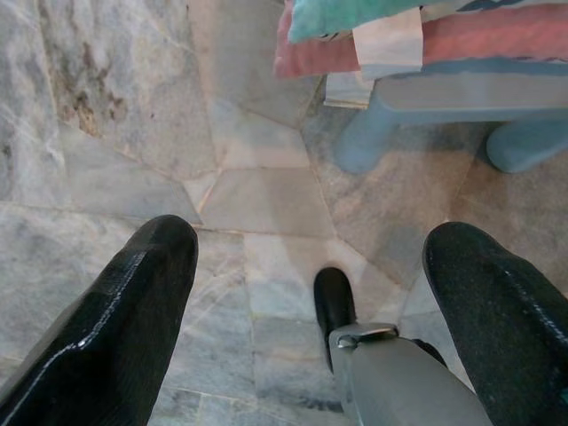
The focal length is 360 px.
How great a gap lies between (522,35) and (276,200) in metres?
0.468

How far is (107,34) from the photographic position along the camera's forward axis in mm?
731

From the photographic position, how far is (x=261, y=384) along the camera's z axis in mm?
683

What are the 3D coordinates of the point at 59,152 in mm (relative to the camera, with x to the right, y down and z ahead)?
(-467, -126, 737)

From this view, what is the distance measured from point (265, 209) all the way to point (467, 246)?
0.609m

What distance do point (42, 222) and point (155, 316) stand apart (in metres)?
0.821

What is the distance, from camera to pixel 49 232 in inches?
29.03

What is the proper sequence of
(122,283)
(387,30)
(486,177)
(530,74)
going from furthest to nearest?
(486,177)
(530,74)
(387,30)
(122,283)

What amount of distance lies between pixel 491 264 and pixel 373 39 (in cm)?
21.9

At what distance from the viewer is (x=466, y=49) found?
11.42 inches

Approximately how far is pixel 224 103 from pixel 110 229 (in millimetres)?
339

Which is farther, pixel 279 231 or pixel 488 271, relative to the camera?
pixel 279 231

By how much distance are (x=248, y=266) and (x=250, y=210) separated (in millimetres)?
107

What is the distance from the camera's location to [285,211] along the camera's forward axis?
2.247 feet

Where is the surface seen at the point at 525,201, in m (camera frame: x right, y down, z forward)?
(0.433, -0.022, 0.649)

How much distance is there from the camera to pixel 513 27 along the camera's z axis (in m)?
0.278

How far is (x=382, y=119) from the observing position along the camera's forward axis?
39.1 cm

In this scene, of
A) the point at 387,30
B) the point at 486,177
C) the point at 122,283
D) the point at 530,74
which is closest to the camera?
the point at 122,283

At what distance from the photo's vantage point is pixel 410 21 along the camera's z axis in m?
0.241

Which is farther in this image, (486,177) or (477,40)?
(486,177)

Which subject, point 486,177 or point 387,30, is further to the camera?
point 486,177

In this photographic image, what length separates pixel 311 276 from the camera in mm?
678

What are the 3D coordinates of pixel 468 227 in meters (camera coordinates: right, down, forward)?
(0.047, 0.004, 0.094)
